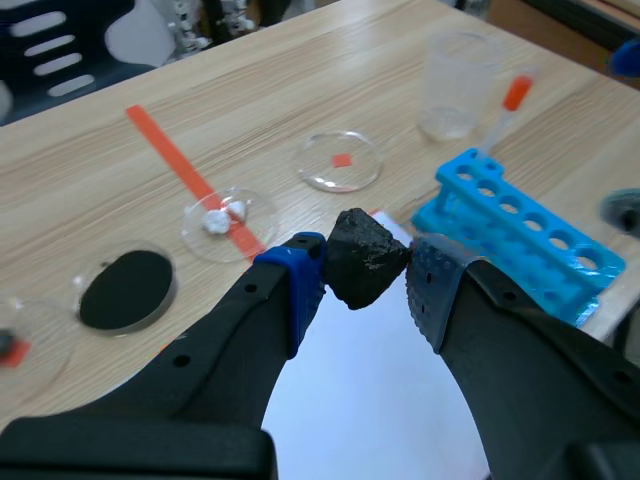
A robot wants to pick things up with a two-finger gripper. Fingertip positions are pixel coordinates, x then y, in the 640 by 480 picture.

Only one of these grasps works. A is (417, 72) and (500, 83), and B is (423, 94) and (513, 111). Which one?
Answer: A

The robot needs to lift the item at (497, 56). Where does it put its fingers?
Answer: [[419, 63], [501, 80]]

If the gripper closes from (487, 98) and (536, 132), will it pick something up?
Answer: Yes

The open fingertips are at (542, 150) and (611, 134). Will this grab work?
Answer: No

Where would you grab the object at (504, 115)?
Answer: [[494, 103], [523, 128]]

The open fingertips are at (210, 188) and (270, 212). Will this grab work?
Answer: No

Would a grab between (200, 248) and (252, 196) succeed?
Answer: Yes

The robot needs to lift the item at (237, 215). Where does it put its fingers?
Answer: [[192, 247], [257, 195]]

